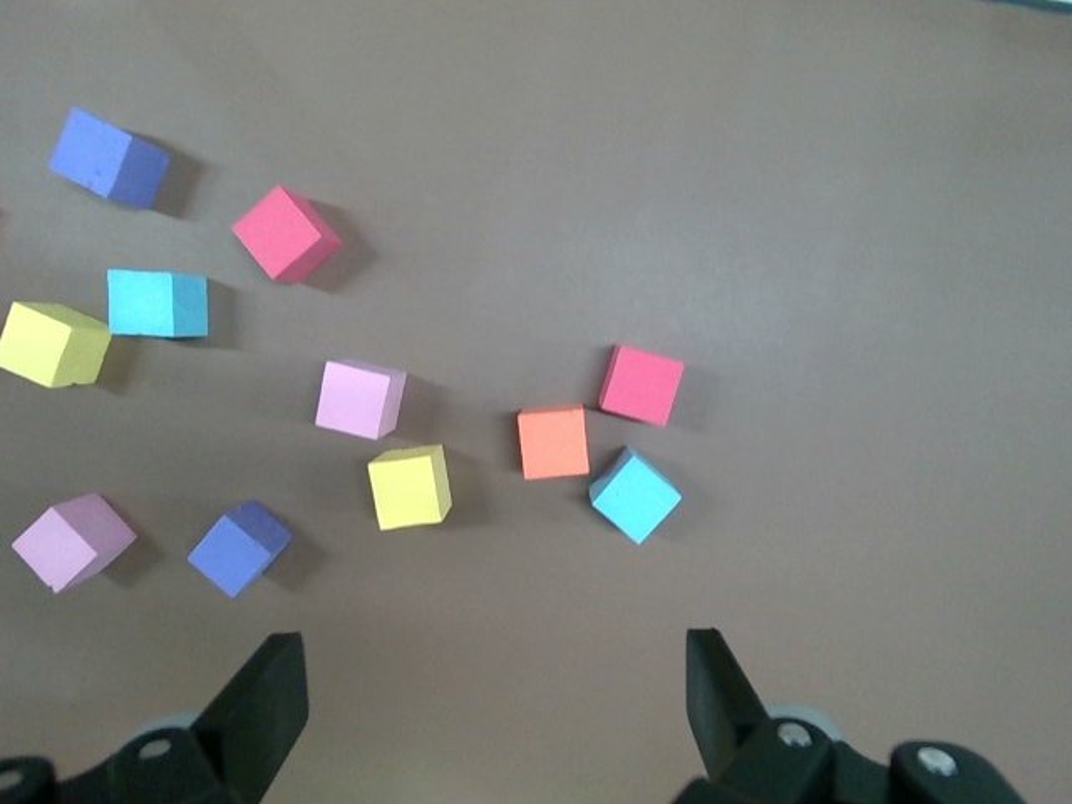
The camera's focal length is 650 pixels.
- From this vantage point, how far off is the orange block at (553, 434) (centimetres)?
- 57 centimetres
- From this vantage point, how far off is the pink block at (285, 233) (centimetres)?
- 58 centimetres
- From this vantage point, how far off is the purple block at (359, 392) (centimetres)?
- 59 centimetres
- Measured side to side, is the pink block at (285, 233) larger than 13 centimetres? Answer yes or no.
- no
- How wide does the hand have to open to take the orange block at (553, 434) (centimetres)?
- 6 centimetres
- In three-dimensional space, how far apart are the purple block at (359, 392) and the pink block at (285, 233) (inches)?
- 6 inches
